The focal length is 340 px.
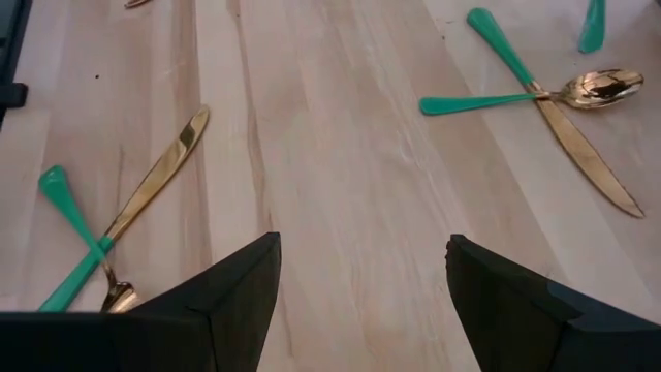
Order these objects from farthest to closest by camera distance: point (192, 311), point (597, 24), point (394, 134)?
point (597, 24)
point (394, 134)
point (192, 311)

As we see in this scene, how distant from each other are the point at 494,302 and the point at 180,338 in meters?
0.068

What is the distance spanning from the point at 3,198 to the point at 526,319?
0.377 m

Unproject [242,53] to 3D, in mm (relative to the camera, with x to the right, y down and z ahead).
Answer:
(-89, -134, 328)

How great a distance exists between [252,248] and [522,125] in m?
0.266

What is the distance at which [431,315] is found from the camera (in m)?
0.217

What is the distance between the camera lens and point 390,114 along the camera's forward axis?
0.287 m

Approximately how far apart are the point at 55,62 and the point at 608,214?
51.8cm

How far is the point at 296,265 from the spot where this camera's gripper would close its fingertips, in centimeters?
13.7

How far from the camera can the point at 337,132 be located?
0.925 feet

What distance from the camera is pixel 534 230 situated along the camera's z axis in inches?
9.28

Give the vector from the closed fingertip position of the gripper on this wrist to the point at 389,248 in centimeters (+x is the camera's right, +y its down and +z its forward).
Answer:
(3.1, 2.4, 12.8)

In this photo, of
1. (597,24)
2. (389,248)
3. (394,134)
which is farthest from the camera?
(597,24)

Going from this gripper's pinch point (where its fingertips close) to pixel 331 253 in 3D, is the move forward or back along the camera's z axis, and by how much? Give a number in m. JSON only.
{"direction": "forward", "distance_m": 0.130}

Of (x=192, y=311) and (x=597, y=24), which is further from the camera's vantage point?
(x=597, y=24)

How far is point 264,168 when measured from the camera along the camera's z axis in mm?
272

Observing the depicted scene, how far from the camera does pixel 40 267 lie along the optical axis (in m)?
0.248

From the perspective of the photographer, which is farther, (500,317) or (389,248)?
(389,248)

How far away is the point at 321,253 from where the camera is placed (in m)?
0.239

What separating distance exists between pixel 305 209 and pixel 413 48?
190 mm

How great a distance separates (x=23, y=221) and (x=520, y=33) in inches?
18.33

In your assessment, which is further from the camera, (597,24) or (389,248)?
(597,24)

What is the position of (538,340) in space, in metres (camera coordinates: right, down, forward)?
(0.040, 0.030, 0.065)

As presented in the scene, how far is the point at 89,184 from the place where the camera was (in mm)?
276

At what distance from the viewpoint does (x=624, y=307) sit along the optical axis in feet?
0.691

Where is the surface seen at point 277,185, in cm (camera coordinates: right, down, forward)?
(-4.3, -0.2, 26.5)

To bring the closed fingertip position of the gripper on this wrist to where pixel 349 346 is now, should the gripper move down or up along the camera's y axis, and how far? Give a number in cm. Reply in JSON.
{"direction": "down", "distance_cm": 8.2}
